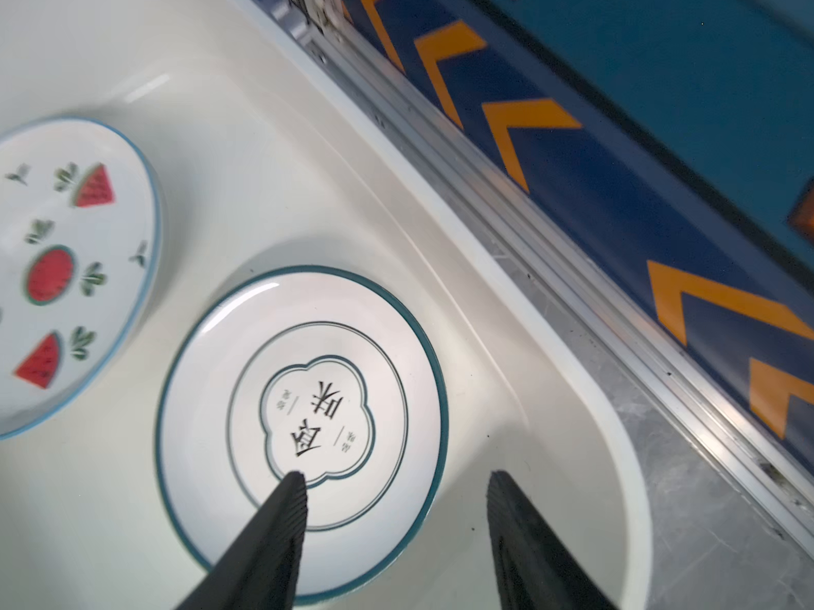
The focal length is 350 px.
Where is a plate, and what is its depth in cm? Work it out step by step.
Location: (38, 229)
Opposite edges: (36, 123), (36, 423)
Span in the image = 423 - 123 = 300 px
Real span: about 20.3 cm
Distance from the camera = focal length * real span / span in the image = 350 * 20.3 / 300 = 23.7 cm
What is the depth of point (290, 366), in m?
0.238
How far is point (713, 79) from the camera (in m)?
0.146
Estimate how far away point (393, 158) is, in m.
0.169
